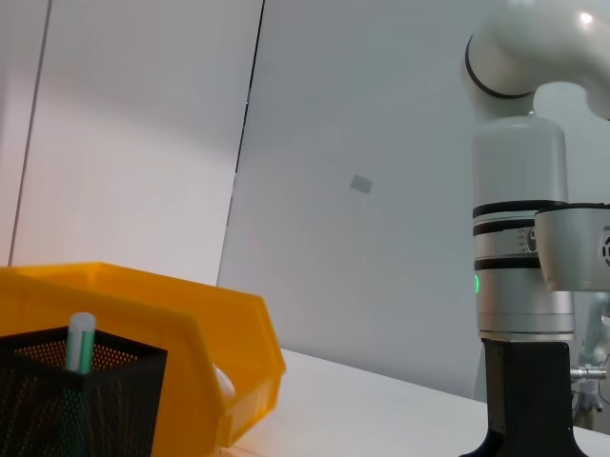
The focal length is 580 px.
pixel [352, 183] depth estimate ... 864mm
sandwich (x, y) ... not found
farther from viewpoint the pen holder vs pixel [376, 424] ... pixel [376, 424]
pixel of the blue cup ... not found
